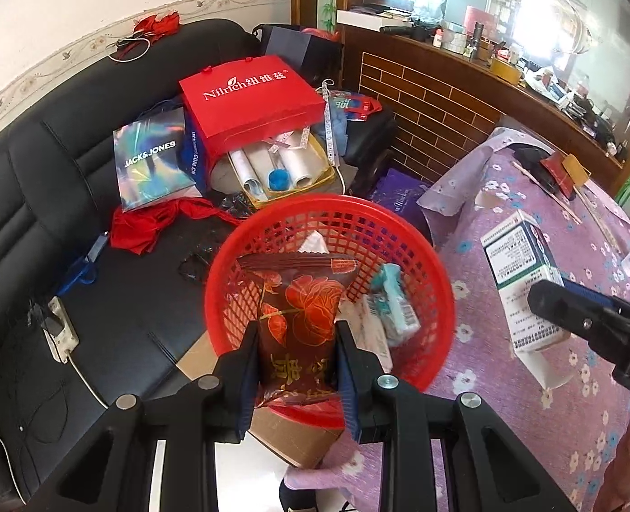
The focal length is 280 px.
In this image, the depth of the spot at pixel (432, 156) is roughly 97.7 centimeters.
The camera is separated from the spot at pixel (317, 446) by 29.2 centimeters.
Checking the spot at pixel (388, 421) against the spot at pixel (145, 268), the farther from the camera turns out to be the spot at pixel (145, 268).
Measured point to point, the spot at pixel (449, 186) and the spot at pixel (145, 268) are 77.1 centimeters apart.
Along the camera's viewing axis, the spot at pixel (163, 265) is 63.3 centimeters out.
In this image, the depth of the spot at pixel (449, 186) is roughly 56.4 centimeters.
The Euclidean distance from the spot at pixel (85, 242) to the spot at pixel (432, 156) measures 126.8 centimeters.
